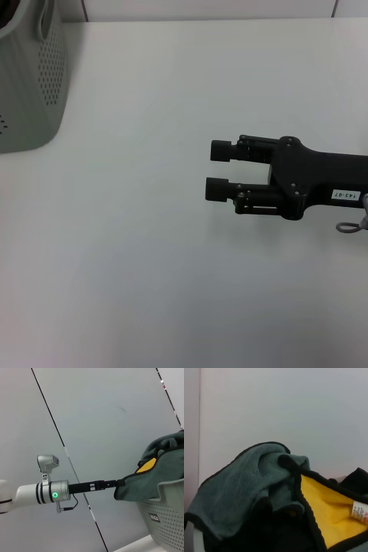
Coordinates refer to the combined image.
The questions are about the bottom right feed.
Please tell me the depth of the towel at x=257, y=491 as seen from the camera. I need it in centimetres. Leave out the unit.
26.2

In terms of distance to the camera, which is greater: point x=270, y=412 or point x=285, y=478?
point x=270, y=412

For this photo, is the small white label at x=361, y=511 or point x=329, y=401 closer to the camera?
small white label at x=361, y=511

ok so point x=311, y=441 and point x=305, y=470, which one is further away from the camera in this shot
point x=311, y=441

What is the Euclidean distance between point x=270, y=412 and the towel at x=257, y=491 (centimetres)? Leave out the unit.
26.6

